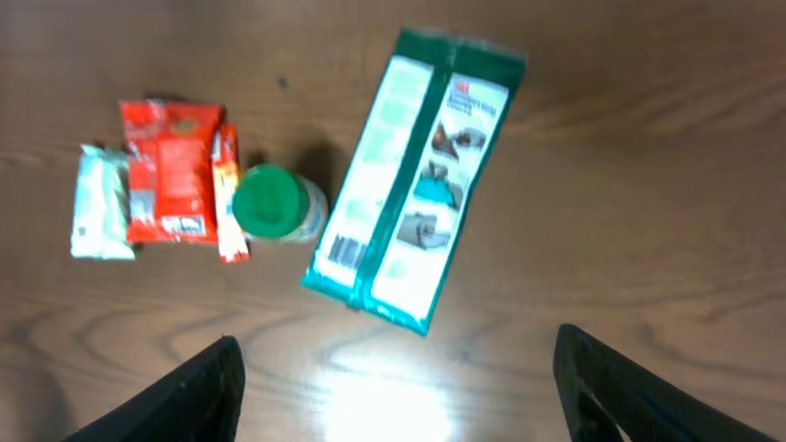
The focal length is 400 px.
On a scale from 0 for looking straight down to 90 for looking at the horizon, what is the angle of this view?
11 deg
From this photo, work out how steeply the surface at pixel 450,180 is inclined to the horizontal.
13 deg
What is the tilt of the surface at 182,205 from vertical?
79 deg
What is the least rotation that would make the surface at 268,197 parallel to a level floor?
1 deg
